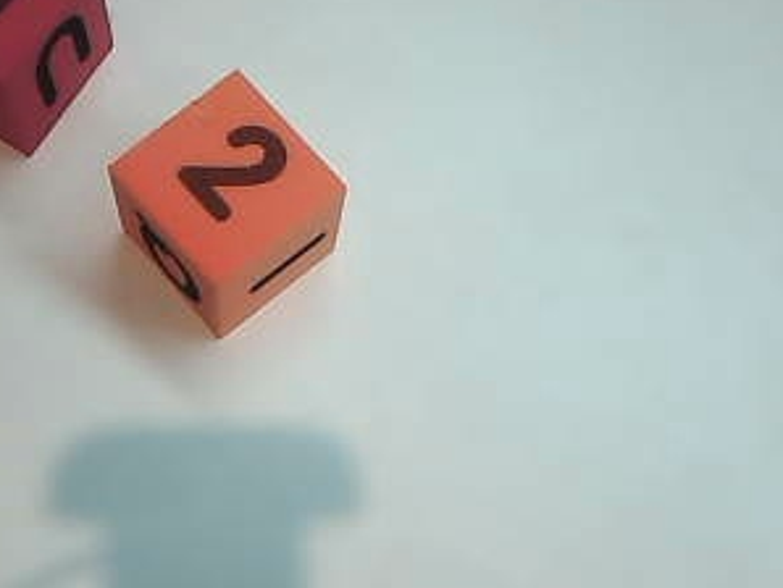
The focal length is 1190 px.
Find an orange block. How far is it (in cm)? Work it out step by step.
Pixel: (229, 203)
Opposite edges: (168, 125), (293, 281)
Apparent size = sqrt((293 - 168)**2 + (281 - 125)**2) = 200 px
Real size ~ 6.3 cm
Depth = focal length * real size / apparent size = 1190 * 6.3 / 200 = 37.5 cm
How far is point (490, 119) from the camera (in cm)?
41.6
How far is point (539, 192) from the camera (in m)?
0.410
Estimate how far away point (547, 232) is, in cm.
40.6
